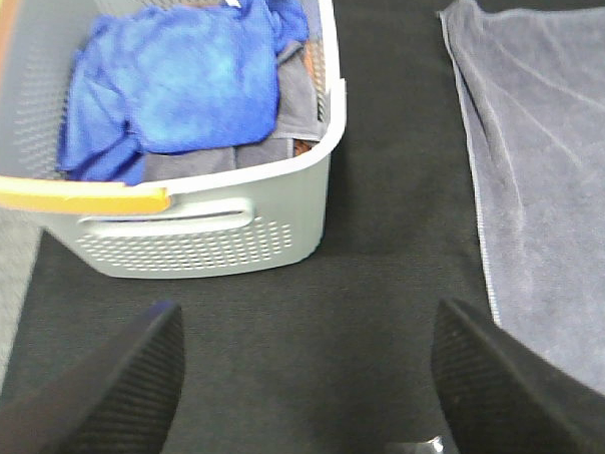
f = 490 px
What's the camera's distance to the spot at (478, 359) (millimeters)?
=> It's about 96 millimeters away.
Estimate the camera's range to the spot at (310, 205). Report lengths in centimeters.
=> Maybe 38 centimeters.
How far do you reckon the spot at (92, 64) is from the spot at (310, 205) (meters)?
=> 0.27 meters or so.
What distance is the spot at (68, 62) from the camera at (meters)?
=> Depth: 0.49 meters.
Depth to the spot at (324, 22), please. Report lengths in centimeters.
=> Roughly 39 centimeters from the viewpoint.
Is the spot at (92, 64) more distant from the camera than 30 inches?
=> no
